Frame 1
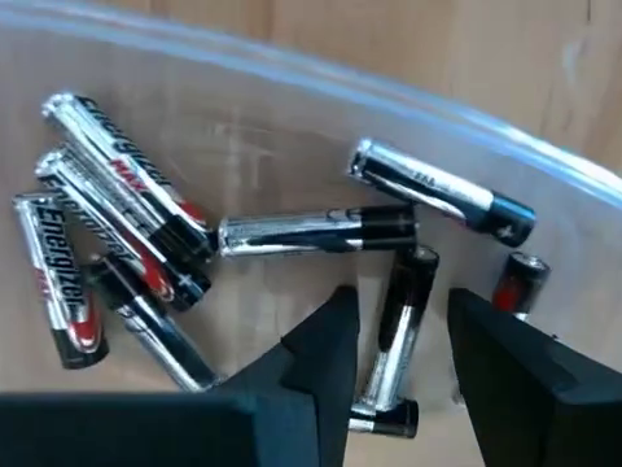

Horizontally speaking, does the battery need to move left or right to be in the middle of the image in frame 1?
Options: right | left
right
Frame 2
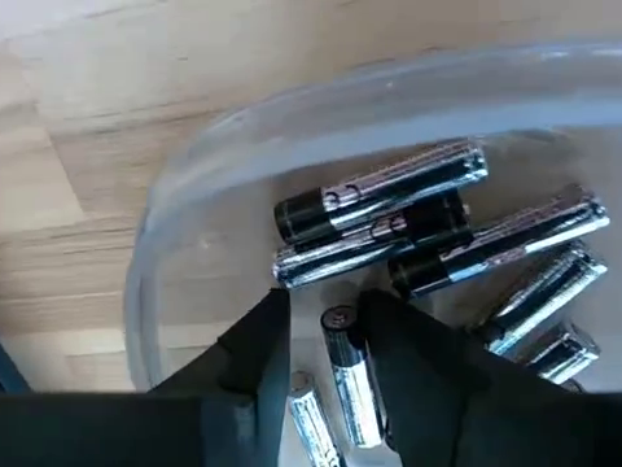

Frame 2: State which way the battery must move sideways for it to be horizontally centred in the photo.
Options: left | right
left
